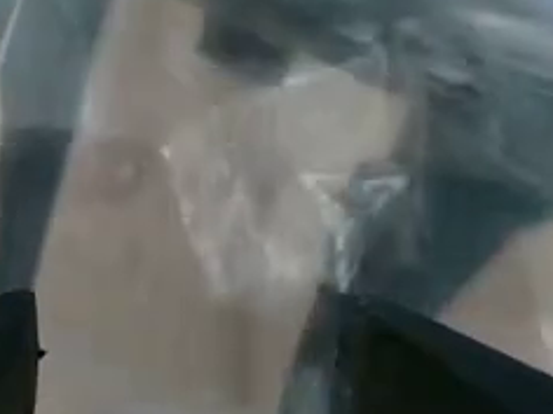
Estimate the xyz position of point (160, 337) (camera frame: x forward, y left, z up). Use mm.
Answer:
(252, 39, -44)

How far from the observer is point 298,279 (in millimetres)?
277

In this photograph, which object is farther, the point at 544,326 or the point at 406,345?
the point at 544,326

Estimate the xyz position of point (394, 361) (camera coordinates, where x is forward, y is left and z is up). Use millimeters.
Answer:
(91, -13, -18)

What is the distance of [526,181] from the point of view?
0.16m

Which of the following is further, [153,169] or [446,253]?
[153,169]

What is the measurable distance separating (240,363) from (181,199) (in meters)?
0.07

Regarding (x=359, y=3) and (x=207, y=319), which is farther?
(x=207, y=319)

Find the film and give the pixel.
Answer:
(165, 403)

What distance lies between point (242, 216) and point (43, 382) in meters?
0.10

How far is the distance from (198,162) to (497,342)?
0.12m

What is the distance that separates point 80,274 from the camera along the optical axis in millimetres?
258

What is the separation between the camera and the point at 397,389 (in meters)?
0.09

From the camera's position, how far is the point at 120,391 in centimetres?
23.9

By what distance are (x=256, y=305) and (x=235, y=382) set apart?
0.03 metres

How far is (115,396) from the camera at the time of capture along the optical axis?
0.24m

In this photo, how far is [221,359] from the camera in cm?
25.4

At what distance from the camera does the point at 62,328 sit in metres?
0.24
